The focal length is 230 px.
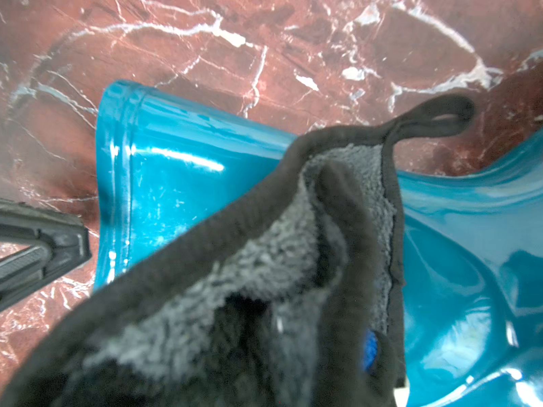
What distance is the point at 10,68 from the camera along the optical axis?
13.0 centimetres

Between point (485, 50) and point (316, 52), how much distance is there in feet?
0.323

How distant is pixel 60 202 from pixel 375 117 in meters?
0.206

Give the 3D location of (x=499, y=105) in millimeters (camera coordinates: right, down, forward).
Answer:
(134, -54, 147)

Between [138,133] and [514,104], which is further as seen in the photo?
[514,104]

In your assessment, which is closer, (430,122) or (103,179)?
(103,179)

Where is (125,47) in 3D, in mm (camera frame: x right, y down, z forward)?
(-90, -90, 133)

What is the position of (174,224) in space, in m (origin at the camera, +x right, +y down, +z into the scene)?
(-0.051, 0.010, 0.116)

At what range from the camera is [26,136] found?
0.438 ft

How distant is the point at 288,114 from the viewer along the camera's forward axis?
14.1 centimetres

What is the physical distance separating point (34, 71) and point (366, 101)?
0.685ft

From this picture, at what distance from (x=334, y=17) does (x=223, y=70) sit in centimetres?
7.2

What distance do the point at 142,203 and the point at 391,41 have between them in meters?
0.167

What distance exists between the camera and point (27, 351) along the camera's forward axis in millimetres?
144

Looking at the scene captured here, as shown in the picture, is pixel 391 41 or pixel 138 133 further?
pixel 391 41

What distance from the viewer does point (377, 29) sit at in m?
0.140

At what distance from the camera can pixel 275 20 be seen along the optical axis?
0.137 meters

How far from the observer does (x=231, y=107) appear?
0.139 m

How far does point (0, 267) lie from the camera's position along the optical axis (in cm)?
8.8

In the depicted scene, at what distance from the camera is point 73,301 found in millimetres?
143

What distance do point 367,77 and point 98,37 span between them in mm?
167
